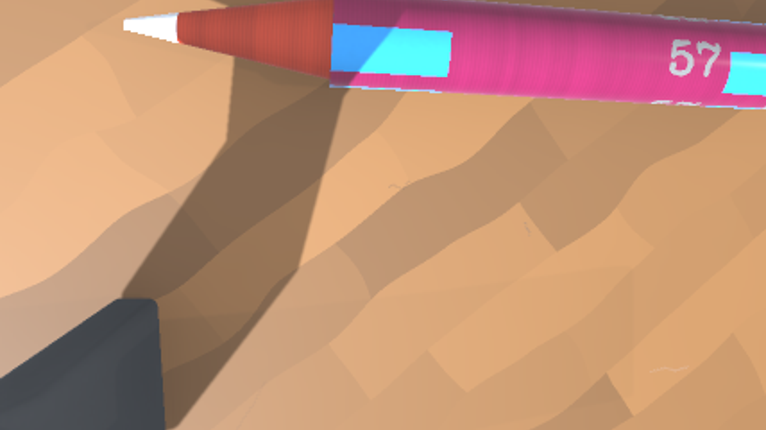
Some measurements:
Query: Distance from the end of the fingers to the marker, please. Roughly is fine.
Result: My estimate: 47 mm.
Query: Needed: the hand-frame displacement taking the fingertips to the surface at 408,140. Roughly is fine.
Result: Looks like 9 mm to the left, 32 mm up and 11 mm forward.
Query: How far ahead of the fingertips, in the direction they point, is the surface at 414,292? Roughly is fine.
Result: It's 10 mm.
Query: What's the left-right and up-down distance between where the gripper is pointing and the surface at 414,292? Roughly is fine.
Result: 8 mm to the left and 8 mm up, then it's aligned.
